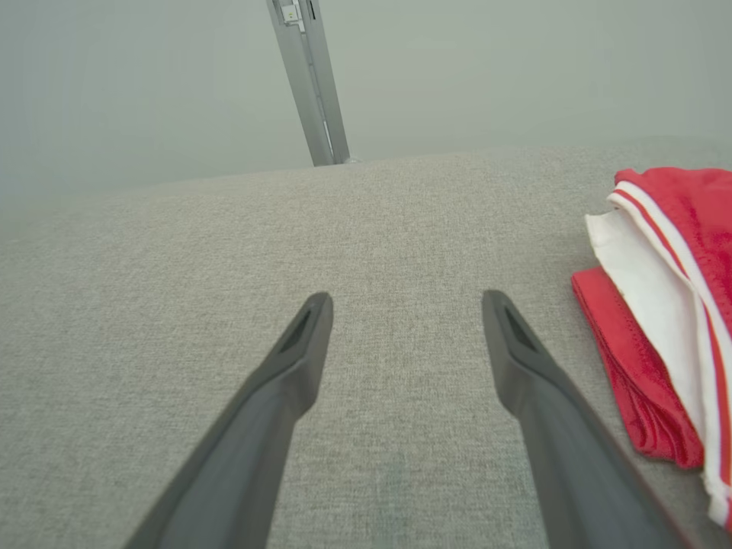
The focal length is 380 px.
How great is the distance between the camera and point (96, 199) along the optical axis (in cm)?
43.2

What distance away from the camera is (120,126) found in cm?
70.8

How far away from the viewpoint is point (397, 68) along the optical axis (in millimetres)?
603

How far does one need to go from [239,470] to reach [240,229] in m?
0.26

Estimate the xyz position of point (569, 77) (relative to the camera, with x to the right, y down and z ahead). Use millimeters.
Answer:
(329, -318, 575)

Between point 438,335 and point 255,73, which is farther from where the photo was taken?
point 255,73

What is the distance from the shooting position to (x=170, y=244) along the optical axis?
304 mm

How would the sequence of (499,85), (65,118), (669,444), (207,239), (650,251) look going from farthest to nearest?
(65,118), (499,85), (207,239), (650,251), (669,444)

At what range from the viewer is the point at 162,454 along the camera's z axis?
0.563ft

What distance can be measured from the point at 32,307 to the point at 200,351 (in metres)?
0.15

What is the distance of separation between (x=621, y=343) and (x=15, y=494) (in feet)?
0.91

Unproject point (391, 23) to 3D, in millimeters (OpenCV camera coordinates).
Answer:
(40, -382, 562)

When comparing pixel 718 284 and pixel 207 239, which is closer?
pixel 718 284

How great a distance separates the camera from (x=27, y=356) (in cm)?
23.3

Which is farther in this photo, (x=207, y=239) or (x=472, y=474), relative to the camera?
(x=207, y=239)

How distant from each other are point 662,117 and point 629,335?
64.8cm

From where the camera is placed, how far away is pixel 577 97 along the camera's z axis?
0.59 metres

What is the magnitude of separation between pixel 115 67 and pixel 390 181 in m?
0.59

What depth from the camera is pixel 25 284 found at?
30.0 centimetres

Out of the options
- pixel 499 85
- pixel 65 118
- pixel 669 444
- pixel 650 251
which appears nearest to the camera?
pixel 669 444

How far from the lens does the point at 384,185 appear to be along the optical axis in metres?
0.33

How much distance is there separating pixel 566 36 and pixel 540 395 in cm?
66.4

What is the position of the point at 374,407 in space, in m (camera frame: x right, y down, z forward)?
(0.004, 0.060, 0.170)
